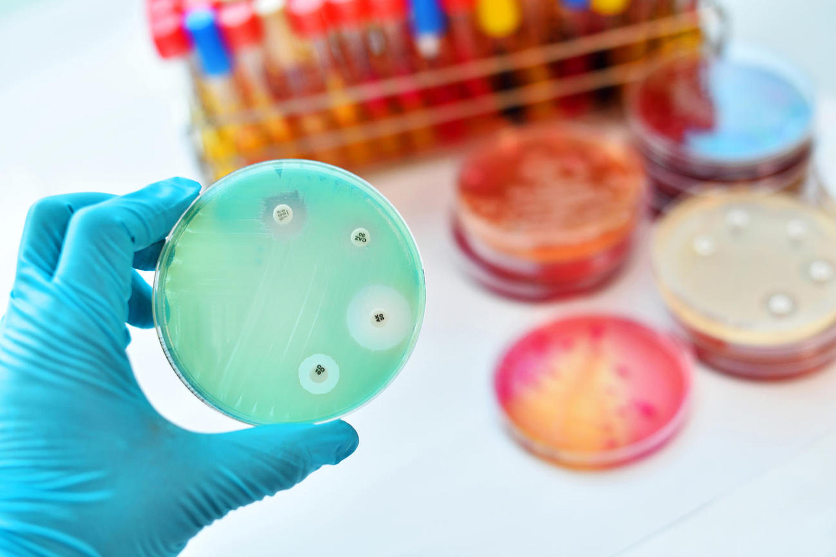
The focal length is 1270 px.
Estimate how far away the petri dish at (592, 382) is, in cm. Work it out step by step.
Edges: (493, 391), (690, 391)
Physical size ≈ 8.7 cm
Size in pixels = 690 − 493 = 197 px
Depth = focal length × physical size ÷ size in pixels = 1270 × 8.7 ÷ 197 = 56.1 cm
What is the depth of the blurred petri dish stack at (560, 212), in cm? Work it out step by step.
Edges: (451, 211), (643, 209)
Physical size ≈ 9.2 cm
Size in pixels = √((643 − 451)² + (211 − 209)²) = 192 px
Depth = focal length × physical size ÷ size in pixels = 1270 × 9.2 ÷ 192 = 60.9 cm
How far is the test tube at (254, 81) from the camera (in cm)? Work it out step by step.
Edges: (233, 2), (277, 144)
Physical size ≈ 7.2 cm
Size in pixels = √((277 − 233)² + (144 − 2)²) = 149 px
Depth = focal length × physical size ÷ size in pixels = 1270 × 7.2 ÷ 149 = 61.4 cm
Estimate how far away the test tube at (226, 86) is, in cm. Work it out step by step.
Edges: (191, 10), (251, 161)
Physical size ≈ 7.8 cm
Size in pixels = √((251 − 191)² + (161 − 10)²) = 162 px
Depth = focal length × physical size ÷ size in pixels = 1270 × 7.8 ÷ 162 = 61.1 cm
